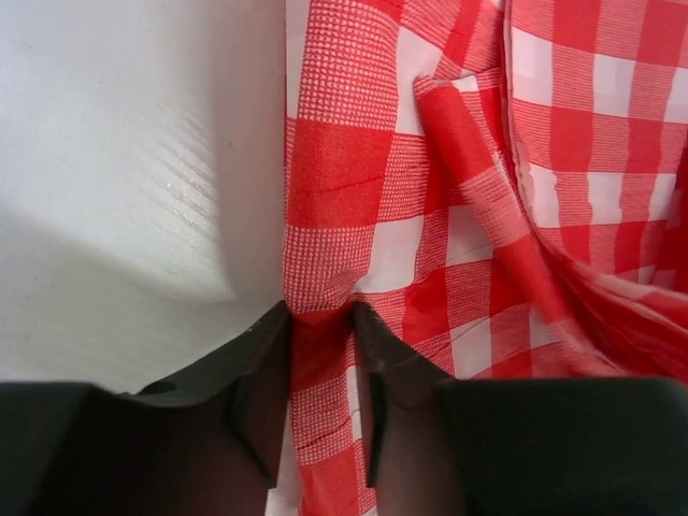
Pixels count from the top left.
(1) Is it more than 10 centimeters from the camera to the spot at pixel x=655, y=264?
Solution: yes
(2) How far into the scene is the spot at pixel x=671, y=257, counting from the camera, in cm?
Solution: 25.6
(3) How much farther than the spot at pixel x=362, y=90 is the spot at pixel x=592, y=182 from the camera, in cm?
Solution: 9.2
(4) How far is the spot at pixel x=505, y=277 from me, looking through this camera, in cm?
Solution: 18.8
